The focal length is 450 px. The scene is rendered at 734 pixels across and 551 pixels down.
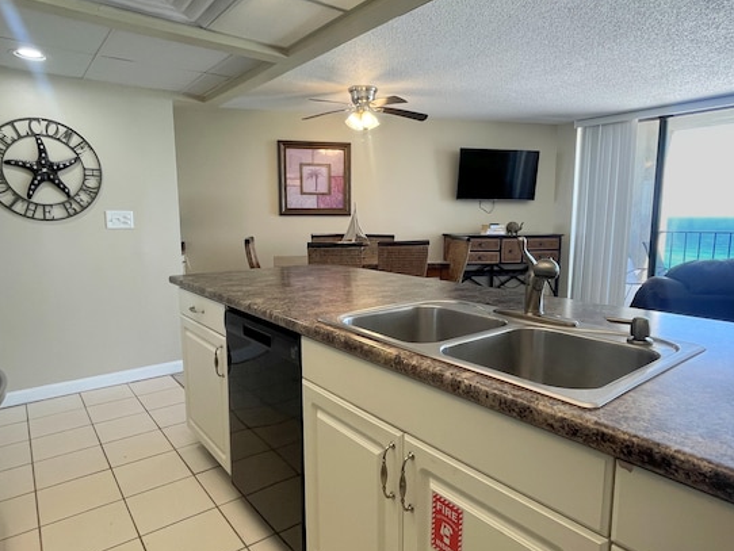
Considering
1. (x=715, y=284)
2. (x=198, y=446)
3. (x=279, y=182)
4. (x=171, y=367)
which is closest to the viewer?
(x=715, y=284)

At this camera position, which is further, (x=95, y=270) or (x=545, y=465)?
(x=95, y=270)

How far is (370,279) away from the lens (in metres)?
2.17

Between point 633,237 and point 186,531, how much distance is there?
201 inches

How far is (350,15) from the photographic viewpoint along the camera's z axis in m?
2.34

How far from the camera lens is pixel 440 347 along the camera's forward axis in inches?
41.0

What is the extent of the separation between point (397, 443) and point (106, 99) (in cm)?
325

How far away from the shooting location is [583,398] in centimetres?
73

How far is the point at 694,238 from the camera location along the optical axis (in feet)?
17.7

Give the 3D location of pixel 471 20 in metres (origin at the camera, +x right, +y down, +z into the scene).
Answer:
(0.57, -1.38, 2.44)

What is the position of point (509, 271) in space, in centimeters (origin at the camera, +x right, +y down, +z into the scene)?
(172, -5, 541)

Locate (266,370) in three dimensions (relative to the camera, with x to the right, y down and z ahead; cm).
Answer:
(-35, 33, 154)

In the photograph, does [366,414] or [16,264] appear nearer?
[366,414]

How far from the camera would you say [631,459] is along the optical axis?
0.62 m

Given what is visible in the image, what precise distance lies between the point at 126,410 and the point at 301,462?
1.99 m

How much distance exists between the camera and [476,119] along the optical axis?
529 cm

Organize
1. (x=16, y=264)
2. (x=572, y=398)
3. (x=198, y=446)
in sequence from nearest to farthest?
(x=572, y=398) < (x=198, y=446) < (x=16, y=264)

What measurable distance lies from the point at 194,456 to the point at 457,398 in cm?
189

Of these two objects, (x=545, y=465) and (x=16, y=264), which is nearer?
(x=545, y=465)

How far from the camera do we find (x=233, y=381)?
5.75 feet

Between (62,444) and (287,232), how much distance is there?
278 centimetres

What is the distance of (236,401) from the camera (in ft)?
5.75

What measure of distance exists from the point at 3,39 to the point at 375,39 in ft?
6.55
